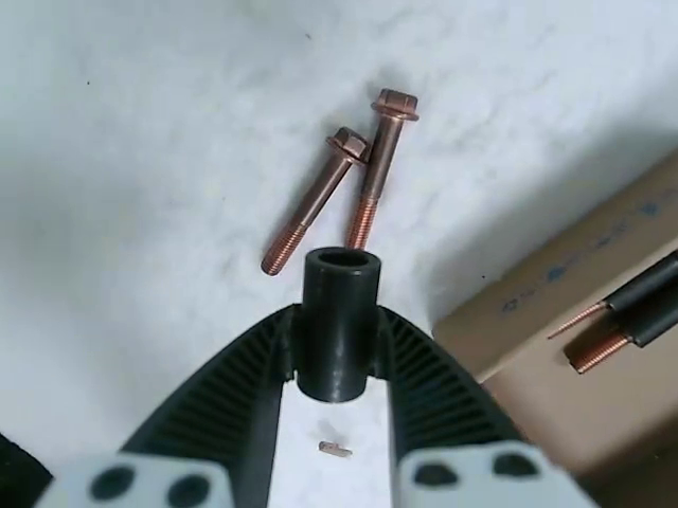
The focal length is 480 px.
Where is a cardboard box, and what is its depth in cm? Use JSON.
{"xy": [599, 420], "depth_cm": 25.5}
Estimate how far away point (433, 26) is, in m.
0.193
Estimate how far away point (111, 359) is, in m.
0.234
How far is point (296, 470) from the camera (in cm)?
25.9
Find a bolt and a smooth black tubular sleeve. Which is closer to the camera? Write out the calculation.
Bolt: at (346, 143), depth: about 19.1 cm
Smooth black tubular sleeve: at (337, 320), depth: about 11.7 cm
Compare the depths: 11.7 < 19.1
Closer: smooth black tubular sleeve
